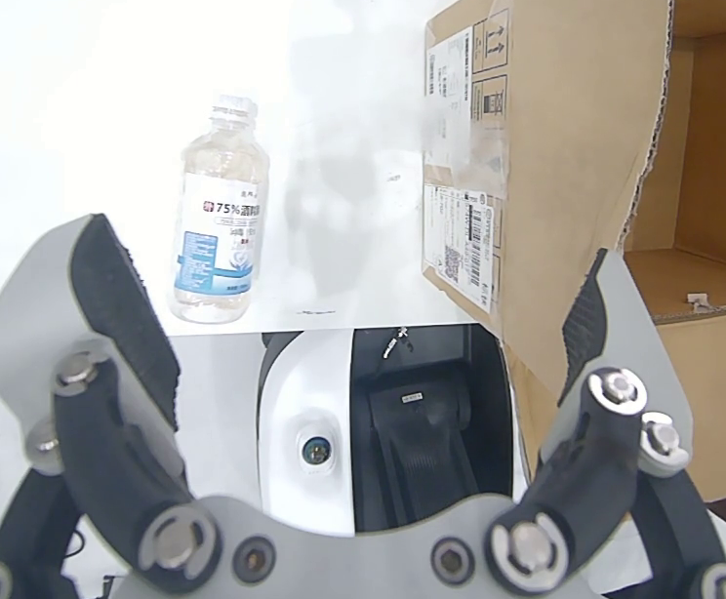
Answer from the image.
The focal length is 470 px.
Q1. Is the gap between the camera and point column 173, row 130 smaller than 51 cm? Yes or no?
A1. yes

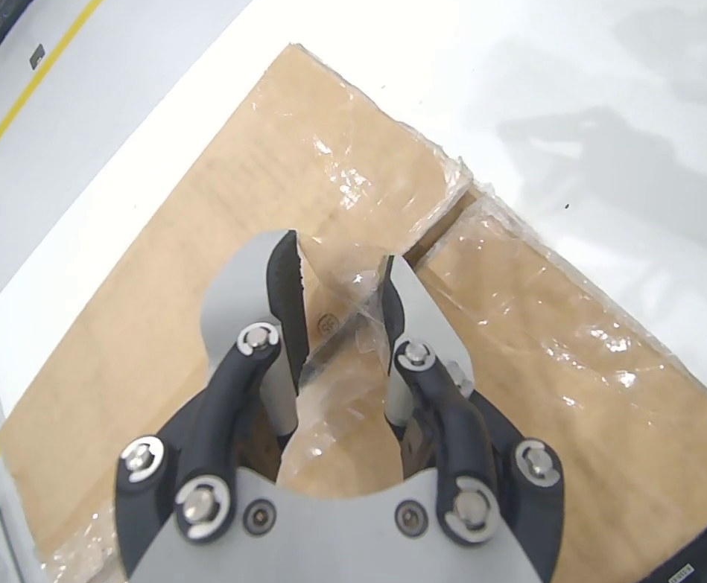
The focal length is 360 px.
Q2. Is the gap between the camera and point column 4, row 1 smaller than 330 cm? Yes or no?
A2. yes

